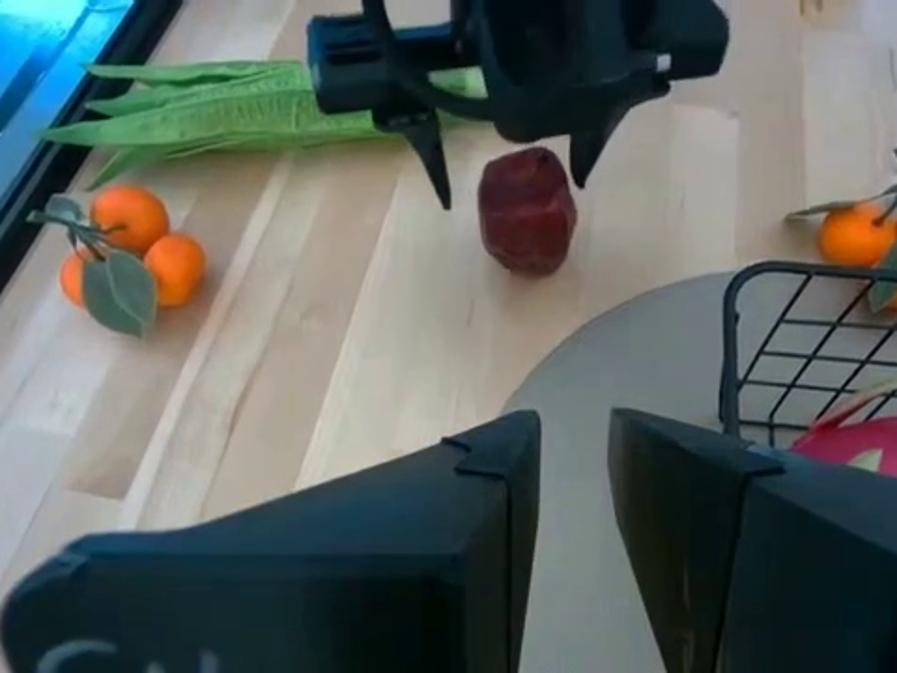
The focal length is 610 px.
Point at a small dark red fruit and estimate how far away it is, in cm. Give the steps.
Position in the image: (524, 197)
Edge pixels: (479, 211), (574, 211)
Apparent size = 574 − 479 = 95 px
Real size ≈ 5.5 cm
Distance from the camera = focal length × real size / apparent size = 610 × 5.5 / 95 = 35.3 cm
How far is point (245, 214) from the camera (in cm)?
42.0
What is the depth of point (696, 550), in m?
0.065
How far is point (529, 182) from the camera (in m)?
0.335
